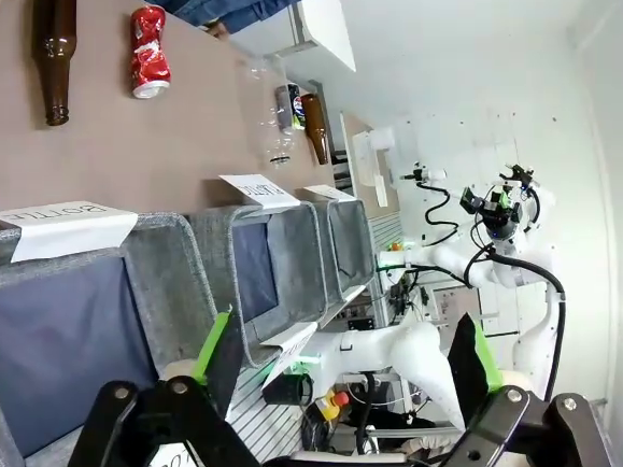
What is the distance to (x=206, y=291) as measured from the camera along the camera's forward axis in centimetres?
42.2

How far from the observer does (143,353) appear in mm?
433

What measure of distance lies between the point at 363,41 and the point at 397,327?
294.6 centimetres

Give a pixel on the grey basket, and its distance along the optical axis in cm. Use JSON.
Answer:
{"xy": [347, 246], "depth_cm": 106.7}

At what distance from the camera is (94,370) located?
0.365 meters

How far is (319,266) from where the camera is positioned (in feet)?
2.445

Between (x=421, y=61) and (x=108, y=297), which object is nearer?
(x=108, y=297)

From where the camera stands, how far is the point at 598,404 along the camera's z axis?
9.862ft

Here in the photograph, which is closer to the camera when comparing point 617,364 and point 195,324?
point 195,324

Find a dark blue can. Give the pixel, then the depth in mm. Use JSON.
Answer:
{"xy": [289, 105], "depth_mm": 934}

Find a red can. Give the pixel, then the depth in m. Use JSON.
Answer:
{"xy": [150, 52], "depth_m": 0.451}

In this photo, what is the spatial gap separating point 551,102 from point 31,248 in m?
3.823

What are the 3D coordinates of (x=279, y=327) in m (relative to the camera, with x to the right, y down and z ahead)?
(-0.058, 0.168, 0.680)

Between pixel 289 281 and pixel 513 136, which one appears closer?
pixel 289 281

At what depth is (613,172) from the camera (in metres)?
2.673

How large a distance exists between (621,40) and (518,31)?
102.9 centimetres

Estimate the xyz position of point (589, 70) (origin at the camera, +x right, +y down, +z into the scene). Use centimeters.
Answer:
(250.8, -147.5, 267.4)

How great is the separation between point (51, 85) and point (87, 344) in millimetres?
278

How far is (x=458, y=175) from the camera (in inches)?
135.27

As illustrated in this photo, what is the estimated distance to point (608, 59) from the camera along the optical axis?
232.1 cm
